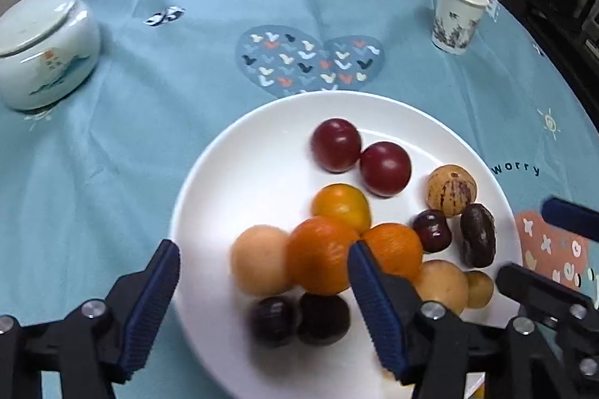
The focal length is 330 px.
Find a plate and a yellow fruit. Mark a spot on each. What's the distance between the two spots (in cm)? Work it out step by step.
Plate: at (257, 173), depth ≈ 24.1 cm
Yellow fruit: at (344, 202), depth ≈ 19.9 cm
Difference across the image ≈ 5.6 cm
Depth difference = 24.1 − 19.9 = 4.2 cm
Total distance = √(difference across the image² + depth difference²) = √(5.6² + 4.2²) = 7.0 cm
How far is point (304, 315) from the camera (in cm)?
17.2
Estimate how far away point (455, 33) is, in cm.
34.3
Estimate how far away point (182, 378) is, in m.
0.17
